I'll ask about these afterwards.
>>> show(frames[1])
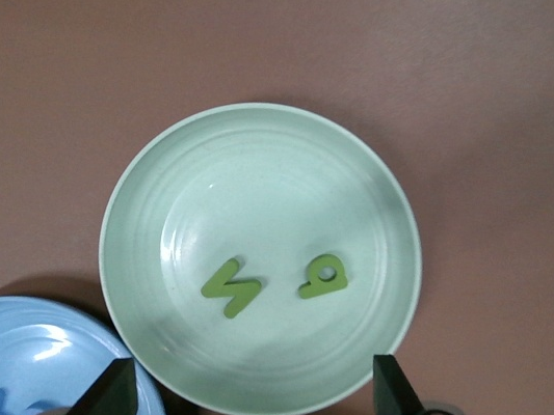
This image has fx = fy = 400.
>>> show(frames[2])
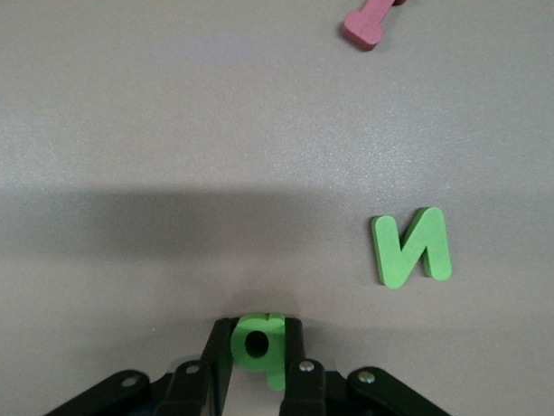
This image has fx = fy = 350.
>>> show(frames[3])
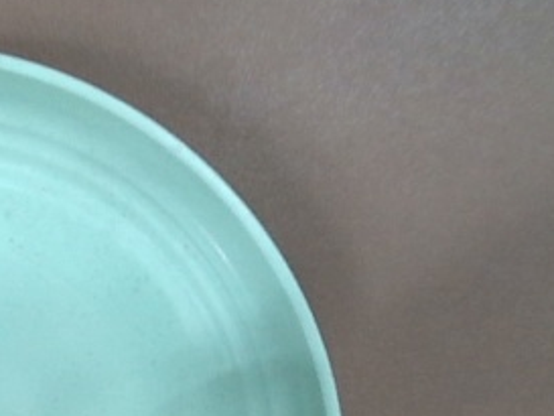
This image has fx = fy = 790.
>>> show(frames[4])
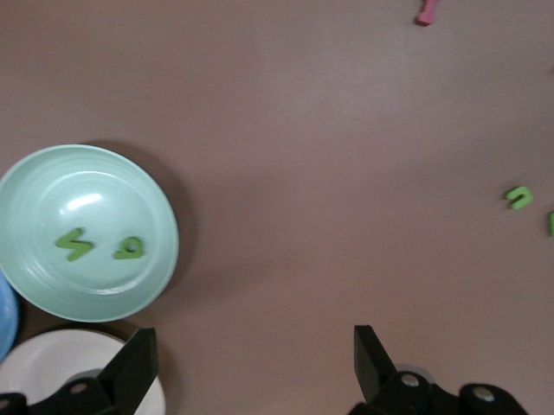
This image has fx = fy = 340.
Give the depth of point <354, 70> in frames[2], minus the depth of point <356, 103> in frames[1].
-10.5 centimeters
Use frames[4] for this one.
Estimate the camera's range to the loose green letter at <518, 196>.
About 39.8 centimeters
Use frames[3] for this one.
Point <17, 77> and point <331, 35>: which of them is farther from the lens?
Point <331, 35>
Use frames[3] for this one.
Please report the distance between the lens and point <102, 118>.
About 17.4 centimeters
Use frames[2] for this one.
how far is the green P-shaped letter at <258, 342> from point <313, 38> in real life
About 13.4 centimeters
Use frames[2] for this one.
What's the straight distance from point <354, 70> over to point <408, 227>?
About 7.2 centimeters
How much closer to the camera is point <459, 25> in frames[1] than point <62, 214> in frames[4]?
12.9 centimeters
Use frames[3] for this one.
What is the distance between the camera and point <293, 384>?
About 18.2 centimeters
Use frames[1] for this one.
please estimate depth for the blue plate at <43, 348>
About 29.0 centimeters
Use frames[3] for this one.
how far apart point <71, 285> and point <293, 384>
About 6.0 centimeters
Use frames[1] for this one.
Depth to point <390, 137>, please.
About 25.5 centimeters
